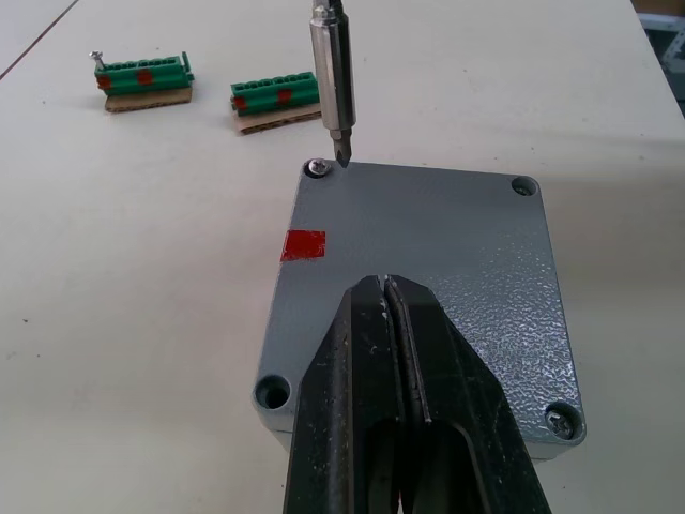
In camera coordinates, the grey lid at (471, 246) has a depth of 11.3 centimetres.
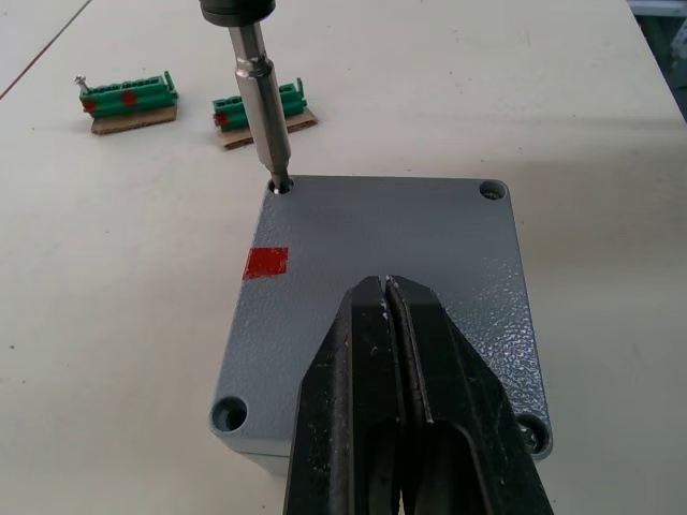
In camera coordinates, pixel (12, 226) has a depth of 19.2 centimetres.
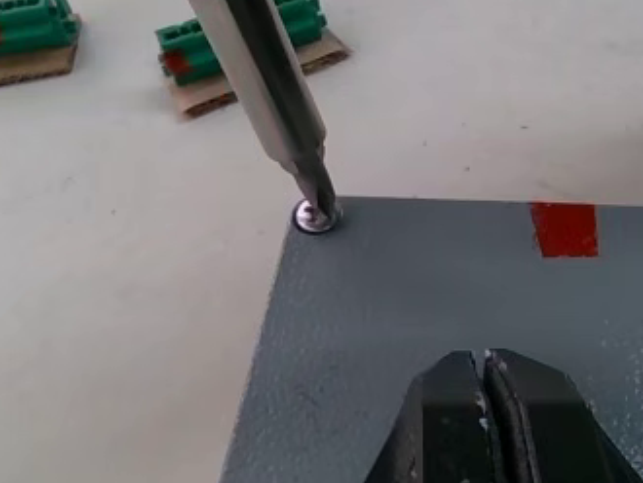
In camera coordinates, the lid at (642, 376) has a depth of 9.7 centimetres.
